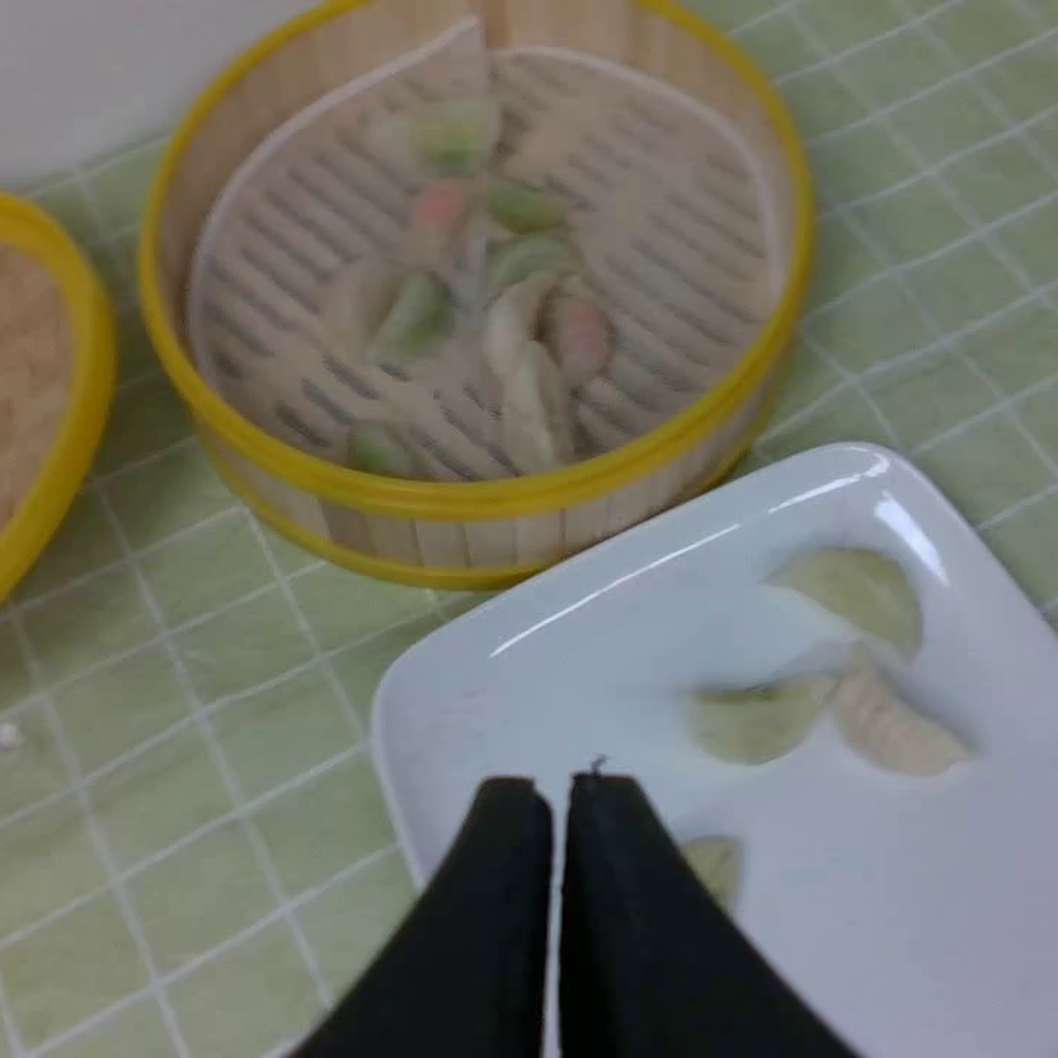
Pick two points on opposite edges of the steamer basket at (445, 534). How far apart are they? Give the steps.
True span ~ 24.5 cm
Opposite edges: (140, 294), (801, 294)
Span in pixels = 801 - 140 = 661 px
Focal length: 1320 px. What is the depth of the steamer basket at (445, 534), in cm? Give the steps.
Distance = focal length * true span / span in pixels = 1320 * 24.5 / 661 = 48.9 cm
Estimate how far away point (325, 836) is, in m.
0.47
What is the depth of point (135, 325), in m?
0.58
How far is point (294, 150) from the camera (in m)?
0.57
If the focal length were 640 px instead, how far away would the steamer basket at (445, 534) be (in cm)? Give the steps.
Distance = focal length * true span / span in pixels = 640 * 24.5 / 661 = 23.7 cm
